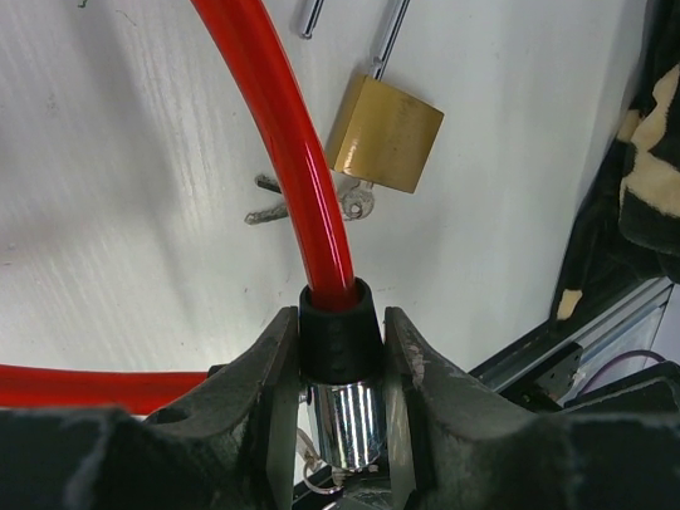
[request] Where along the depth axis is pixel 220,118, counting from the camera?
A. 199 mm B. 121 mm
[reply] A
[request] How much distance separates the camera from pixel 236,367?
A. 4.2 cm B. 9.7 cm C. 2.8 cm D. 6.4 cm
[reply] B
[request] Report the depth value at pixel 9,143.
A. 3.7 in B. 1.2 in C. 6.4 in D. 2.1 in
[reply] C
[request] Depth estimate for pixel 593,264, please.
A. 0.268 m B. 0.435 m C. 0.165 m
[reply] B
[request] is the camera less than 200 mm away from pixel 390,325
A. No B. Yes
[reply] B
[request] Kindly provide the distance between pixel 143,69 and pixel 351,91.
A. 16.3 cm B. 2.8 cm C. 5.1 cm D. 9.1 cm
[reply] D
